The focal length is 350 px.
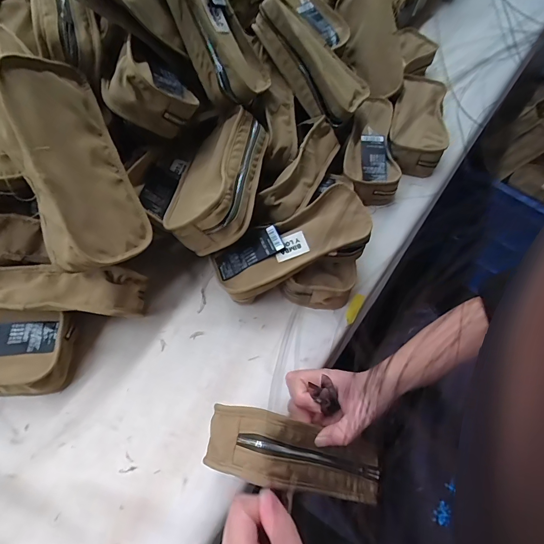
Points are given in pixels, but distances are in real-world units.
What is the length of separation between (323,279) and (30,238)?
0.322 meters

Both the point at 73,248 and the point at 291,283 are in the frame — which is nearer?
the point at 73,248

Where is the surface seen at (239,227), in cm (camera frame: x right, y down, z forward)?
(-3.5, -4.8, 36.9)

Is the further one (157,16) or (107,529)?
(157,16)

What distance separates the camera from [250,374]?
40.0 centimetres

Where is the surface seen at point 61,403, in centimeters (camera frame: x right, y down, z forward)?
(-22.9, 14.3, 37.9)

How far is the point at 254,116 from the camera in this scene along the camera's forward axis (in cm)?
44.2

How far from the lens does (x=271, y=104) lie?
47.2cm

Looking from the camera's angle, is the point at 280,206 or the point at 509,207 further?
the point at 509,207

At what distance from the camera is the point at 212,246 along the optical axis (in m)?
0.391

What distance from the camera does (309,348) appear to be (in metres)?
0.417

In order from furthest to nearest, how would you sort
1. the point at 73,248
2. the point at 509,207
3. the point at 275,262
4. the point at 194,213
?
the point at 509,207 > the point at 275,262 > the point at 194,213 > the point at 73,248

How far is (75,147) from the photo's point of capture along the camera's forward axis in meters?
0.329

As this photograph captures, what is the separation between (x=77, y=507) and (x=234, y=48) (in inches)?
20.65

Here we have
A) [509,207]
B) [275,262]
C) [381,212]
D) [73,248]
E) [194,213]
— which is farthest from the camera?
[509,207]

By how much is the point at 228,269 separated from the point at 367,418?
8.53 inches

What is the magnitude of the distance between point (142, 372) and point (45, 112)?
27.7cm

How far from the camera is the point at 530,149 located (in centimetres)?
93.7

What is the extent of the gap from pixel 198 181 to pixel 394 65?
1.471 ft

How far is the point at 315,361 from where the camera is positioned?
1.345 feet

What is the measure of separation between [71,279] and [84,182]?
0.106 m

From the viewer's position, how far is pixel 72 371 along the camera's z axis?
0.396 m

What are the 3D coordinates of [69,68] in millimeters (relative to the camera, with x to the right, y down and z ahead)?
(-194, -196, 335)
